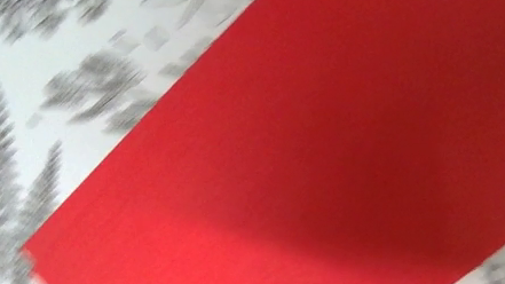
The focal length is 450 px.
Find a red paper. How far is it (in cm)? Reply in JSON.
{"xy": [439, 72], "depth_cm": 11.9}
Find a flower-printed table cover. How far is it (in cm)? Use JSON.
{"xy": [72, 13], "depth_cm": 13.1}
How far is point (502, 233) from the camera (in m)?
0.124
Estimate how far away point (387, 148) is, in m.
0.125
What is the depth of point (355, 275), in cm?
13.3
